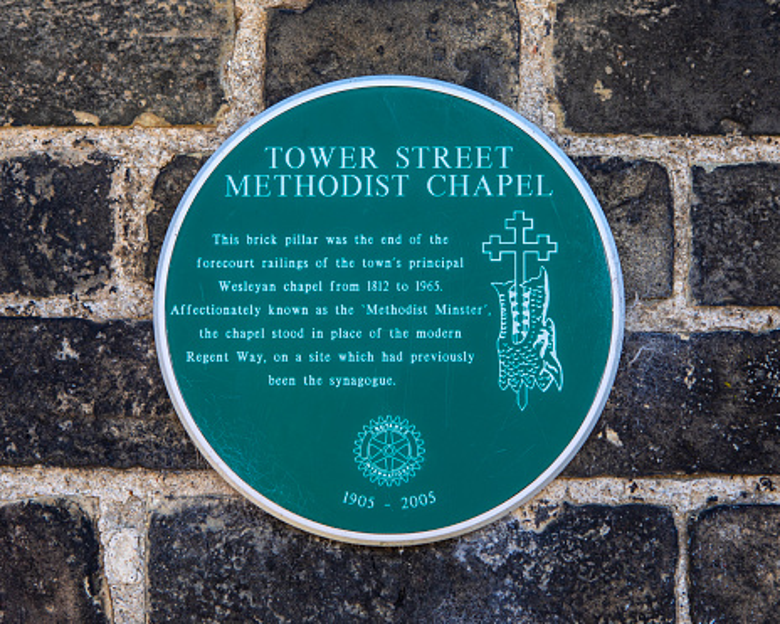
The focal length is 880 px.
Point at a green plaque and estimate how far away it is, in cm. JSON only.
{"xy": [387, 310], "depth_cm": 38.5}
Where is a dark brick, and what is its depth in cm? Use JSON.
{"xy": [636, 221], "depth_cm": 39.4}
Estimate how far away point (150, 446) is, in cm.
39.4
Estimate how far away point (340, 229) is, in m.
0.386
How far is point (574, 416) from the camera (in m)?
0.382
